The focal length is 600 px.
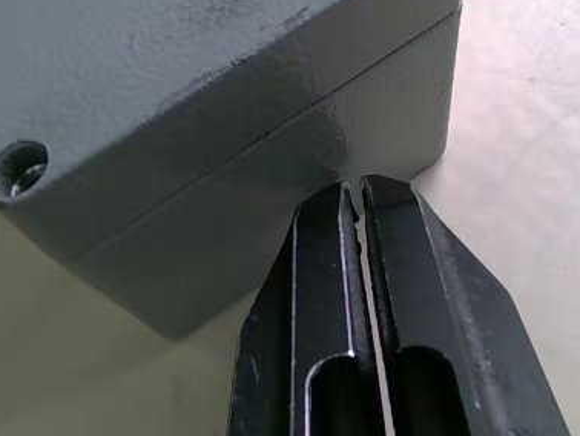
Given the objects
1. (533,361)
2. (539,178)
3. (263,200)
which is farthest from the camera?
(539,178)

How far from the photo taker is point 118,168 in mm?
72

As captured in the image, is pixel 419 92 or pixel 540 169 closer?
pixel 419 92

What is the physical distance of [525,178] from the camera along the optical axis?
123 millimetres

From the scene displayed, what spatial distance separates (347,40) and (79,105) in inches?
1.37

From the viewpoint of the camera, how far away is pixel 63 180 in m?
0.07

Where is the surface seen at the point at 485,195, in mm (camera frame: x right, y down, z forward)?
(40, -5, 123)

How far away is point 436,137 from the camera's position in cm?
11.0

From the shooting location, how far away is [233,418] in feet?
0.21

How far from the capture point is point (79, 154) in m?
0.07

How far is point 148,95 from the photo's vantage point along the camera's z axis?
7.0cm

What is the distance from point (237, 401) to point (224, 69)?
37mm

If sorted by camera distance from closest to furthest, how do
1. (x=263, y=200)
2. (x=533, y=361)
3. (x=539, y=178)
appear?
1. (x=533, y=361)
2. (x=263, y=200)
3. (x=539, y=178)

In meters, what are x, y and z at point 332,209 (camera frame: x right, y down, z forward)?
(0.006, -0.001, 0.091)

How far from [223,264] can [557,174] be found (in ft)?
0.23

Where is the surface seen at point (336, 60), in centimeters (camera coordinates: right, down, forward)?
(0.6, -2.1, 8.0)

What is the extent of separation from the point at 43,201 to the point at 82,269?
17mm

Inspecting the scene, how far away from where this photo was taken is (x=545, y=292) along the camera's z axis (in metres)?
0.11

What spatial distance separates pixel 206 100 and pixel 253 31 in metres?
0.01

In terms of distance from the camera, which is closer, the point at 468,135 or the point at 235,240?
the point at 235,240

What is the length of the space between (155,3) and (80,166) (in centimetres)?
2.5

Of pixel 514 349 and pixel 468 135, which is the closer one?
pixel 514 349

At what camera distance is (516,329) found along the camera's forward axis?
66 mm
